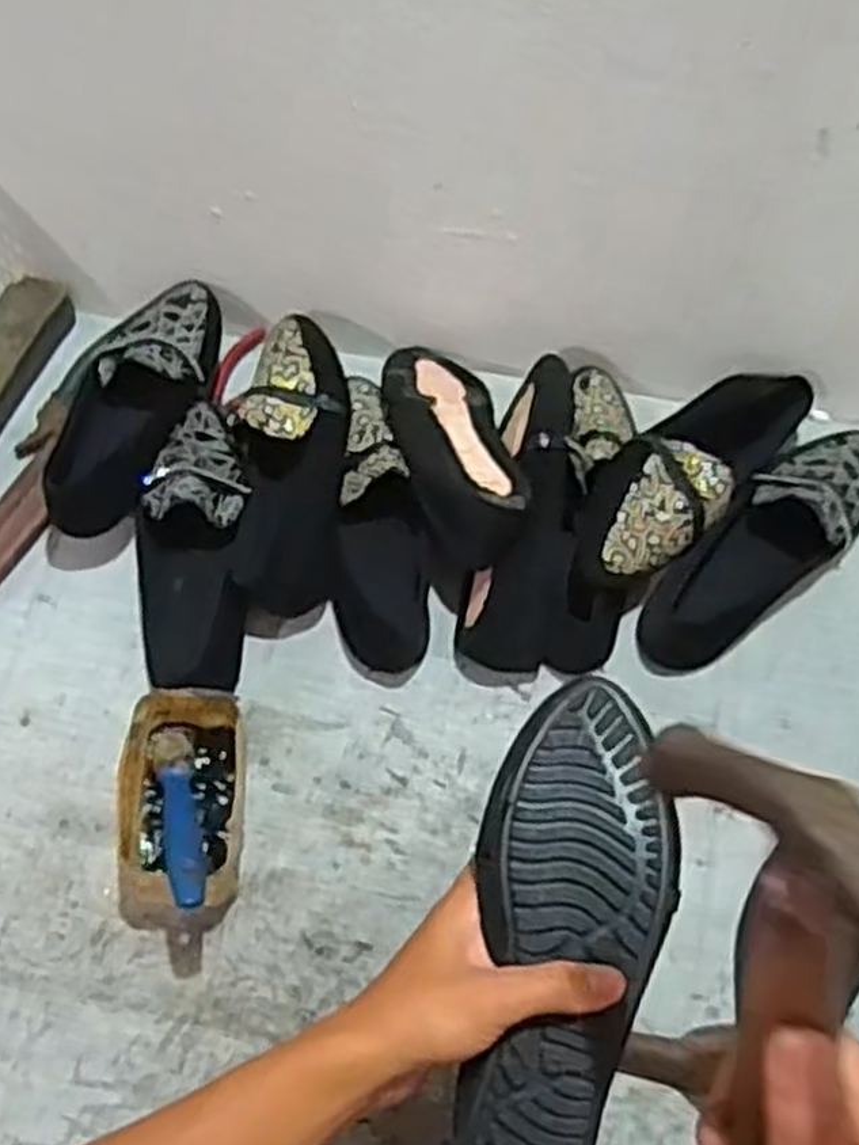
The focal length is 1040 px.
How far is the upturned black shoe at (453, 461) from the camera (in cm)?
76.1
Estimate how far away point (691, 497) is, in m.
0.723
